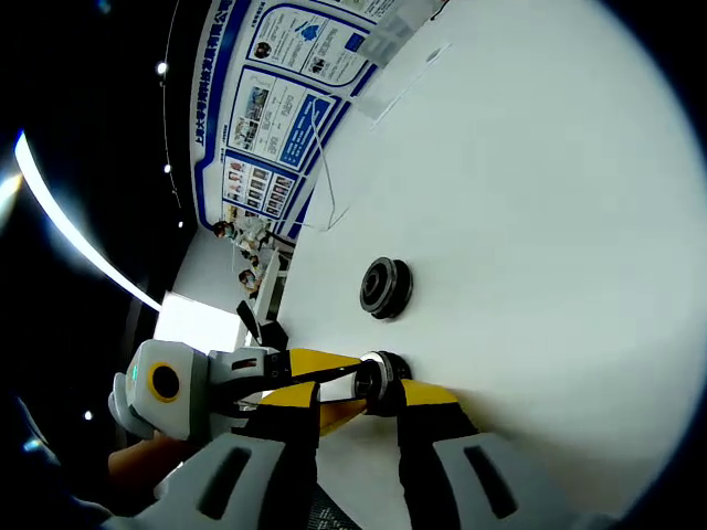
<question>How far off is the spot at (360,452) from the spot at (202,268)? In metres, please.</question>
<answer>I'd say 4.560 m.</answer>
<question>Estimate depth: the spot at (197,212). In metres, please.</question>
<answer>Maybe 3.424 m.</answer>
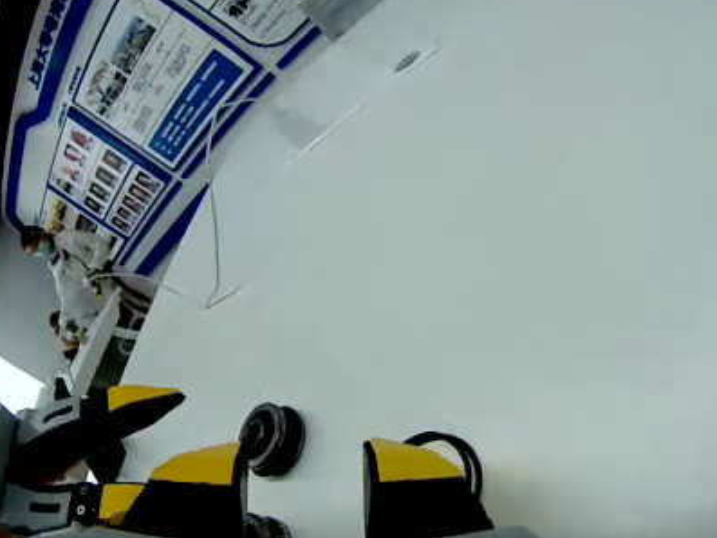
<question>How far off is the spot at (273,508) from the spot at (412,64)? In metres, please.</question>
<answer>I'd say 0.445 m.</answer>
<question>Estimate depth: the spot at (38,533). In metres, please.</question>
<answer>Maybe 0.108 m.</answer>
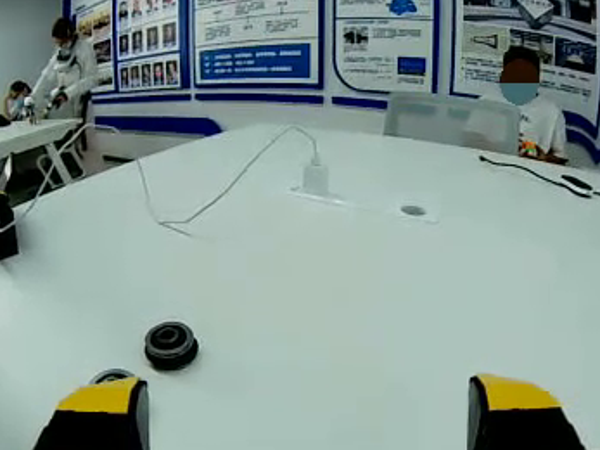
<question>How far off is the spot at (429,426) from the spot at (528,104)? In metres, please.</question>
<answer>I'd say 1.870 m.</answer>
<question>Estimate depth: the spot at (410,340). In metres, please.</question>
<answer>Maybe 0.300 m.</answer>
